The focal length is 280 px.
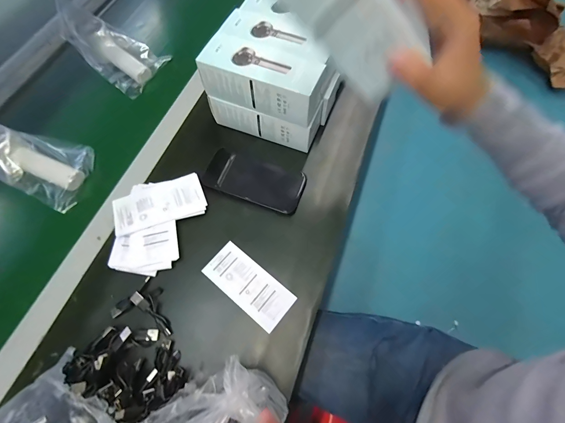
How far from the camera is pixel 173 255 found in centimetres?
37.5

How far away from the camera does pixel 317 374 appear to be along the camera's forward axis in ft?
1.53

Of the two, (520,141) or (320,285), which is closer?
(520,141)

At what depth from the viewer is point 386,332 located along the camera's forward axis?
1.567ft

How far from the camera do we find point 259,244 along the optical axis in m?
0.39

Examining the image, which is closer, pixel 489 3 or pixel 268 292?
pixel 268 292

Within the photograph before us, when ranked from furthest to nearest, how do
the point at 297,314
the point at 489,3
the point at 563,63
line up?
the point at 489,3 → the point at 563,63 → the point at 297,314

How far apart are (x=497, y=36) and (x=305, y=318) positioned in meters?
1.87

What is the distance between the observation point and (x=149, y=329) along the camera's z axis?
1.121 ft

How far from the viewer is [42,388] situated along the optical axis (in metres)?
0.27

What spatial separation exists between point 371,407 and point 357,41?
0.49 meters

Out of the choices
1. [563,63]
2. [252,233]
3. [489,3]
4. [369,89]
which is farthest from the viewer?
[489,3]

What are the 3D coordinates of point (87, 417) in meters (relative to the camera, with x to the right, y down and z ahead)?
(-0.176, 0.186, 0.253)

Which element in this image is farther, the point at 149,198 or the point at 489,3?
the point at 489,3

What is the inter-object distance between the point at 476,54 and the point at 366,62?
0.09 m

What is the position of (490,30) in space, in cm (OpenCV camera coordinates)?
(107.8, -94.0, 144.5)

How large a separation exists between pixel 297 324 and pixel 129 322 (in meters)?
0.20

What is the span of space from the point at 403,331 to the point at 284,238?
28.2cm

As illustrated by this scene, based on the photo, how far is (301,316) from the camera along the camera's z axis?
351 millimetres

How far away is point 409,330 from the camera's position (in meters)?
0.48

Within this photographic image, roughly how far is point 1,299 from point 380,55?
0.57m

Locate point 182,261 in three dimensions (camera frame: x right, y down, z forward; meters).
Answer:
(-0.135, 0.067, 0.377)

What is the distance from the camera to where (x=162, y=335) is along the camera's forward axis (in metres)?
0.34
